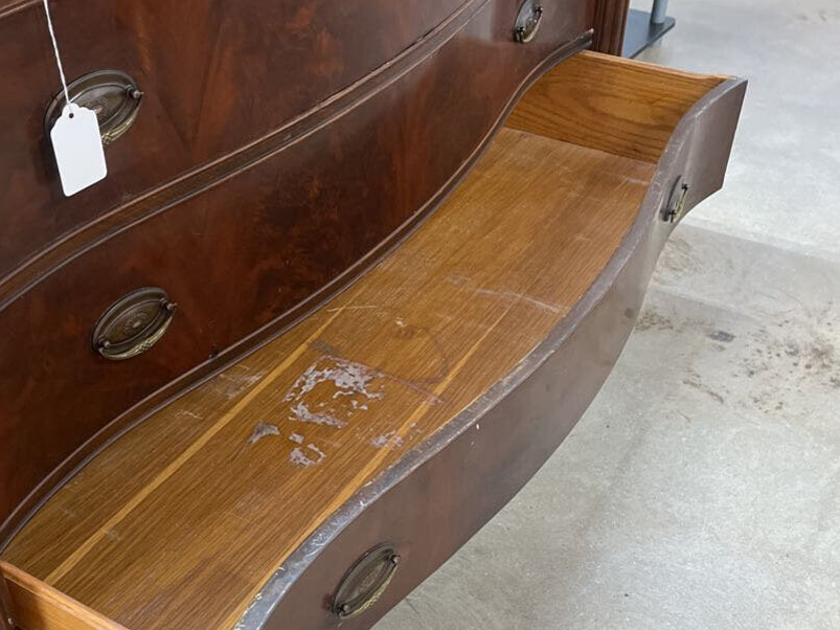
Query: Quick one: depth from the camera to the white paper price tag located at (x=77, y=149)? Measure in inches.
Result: ~50.8 in
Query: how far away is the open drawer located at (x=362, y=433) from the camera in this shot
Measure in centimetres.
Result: ~155.5 cm
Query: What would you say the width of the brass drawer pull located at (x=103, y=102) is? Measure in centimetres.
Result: ~7.3 cm
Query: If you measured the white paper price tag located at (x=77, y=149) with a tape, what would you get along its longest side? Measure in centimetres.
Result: ~6.6 cm
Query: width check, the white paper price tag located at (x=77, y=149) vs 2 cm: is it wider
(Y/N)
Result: Y
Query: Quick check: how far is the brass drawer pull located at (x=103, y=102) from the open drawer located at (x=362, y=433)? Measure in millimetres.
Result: ~404 mm
